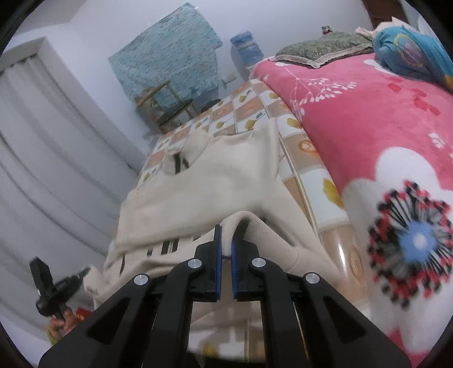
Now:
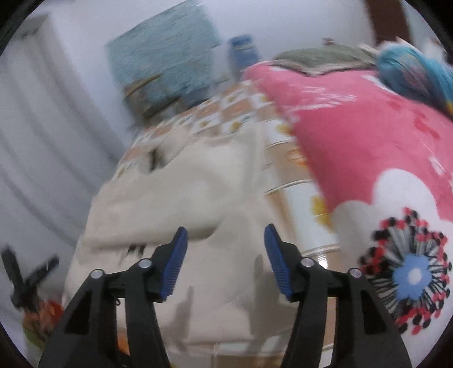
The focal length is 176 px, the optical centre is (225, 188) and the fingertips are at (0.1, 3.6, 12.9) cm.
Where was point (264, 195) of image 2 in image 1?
[282, 184]
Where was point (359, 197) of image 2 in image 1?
[365, 175]
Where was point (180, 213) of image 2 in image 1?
[208, 208]
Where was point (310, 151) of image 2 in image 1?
[319, 140]
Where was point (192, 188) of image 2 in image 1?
[216, 184]
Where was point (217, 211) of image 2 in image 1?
[242, 202]
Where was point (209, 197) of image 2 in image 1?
[234, 191]
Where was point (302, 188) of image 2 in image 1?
[315, 174]
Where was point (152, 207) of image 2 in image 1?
[182, 205]
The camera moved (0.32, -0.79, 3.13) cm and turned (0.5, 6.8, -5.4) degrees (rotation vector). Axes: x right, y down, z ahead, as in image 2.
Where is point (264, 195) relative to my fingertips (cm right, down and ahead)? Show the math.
Match in image 1: (282, 184)
Lens distortion: small
Corrected for the turn = (282, 184) rotated by (-0.5, -6.8, 5.4) degrees = (260, 190)
Disparity in y = 190 - 195 = -5 px, too small to triangulate
Depth by eye ≈ 20.2 cm
Right of the camera ≈ 4.6 cm
Down from the camera ≈ 0.9 cm
Offset = (right, down, depth) - fingertips = (4.6, 0.9, 20.2) - (0.1, 3.6, 12.9) = (4.5, -2.7, 7.3) cm
Between the fingers? no
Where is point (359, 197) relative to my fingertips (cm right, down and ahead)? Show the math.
Match in image 1: (365, 175)
Lens distortion: too large to triangulate
Depth by eye ≈ 14.8 cm
Right of the camera ≈ 14.6 cm
Down from the camera ≈ 1.0 cm
Offset = (right, down, depth) - fingertips = (14.6, 1.0, 14.8) - (0.1, 3.6, 12.9) = (14.5, -2.6, 1.9) cm
Between the fingers? no
